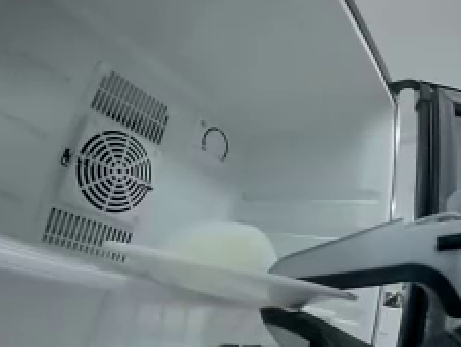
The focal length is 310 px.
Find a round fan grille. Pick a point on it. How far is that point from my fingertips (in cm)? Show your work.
Where the fingertips would meet: pixel (250, 341), depth ≈ 11.0 cm
Round fan grille: pixel (113, 166), depth ≈ 28.6 cm
Ahead = object depth − fingertip depth = 28.6 − 11.0 = 17.6 cm
Right of the fingertips ≈ -12.0 cm
Down from the fingertips ≈ -8.5 cm
Total distance = √(ahead² + right² + down²) = √(17.6² + (-12.0)² + (-8.5)²) = 22.9 cm
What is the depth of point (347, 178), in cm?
31.6
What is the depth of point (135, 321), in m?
0.308
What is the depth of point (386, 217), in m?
0.279
